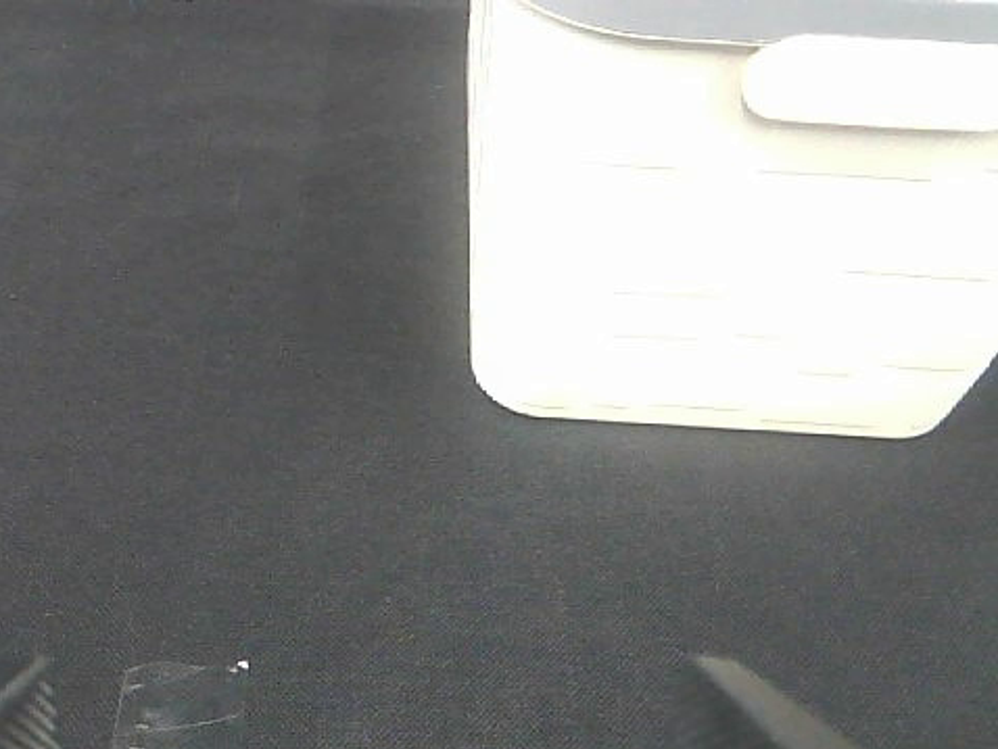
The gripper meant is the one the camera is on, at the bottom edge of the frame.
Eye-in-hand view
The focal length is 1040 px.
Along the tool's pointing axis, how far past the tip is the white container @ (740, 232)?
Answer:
about 27.6 cm
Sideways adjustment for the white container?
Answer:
right 14.0 cm
